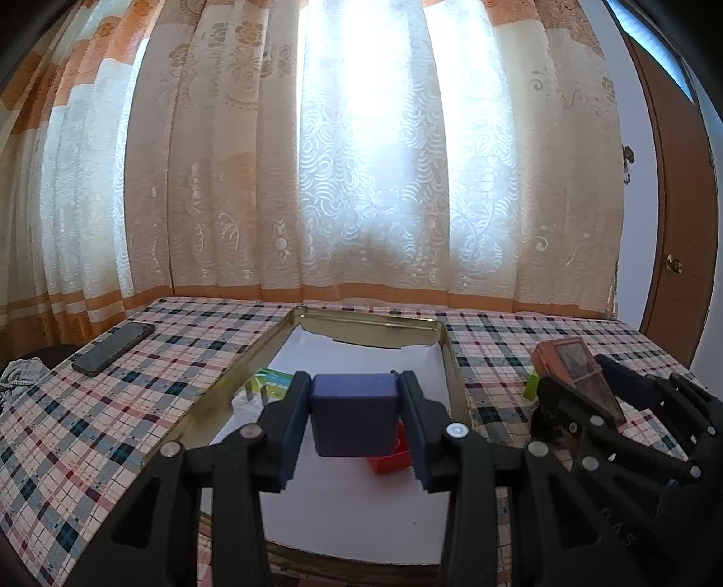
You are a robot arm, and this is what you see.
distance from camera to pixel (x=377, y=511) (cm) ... 14.6
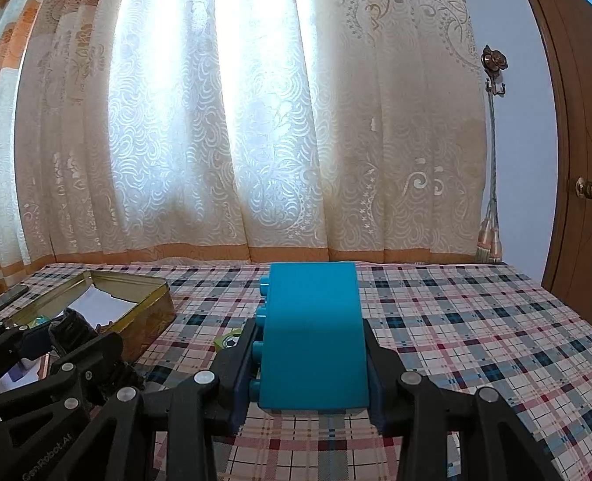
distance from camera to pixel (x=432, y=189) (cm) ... 42.8
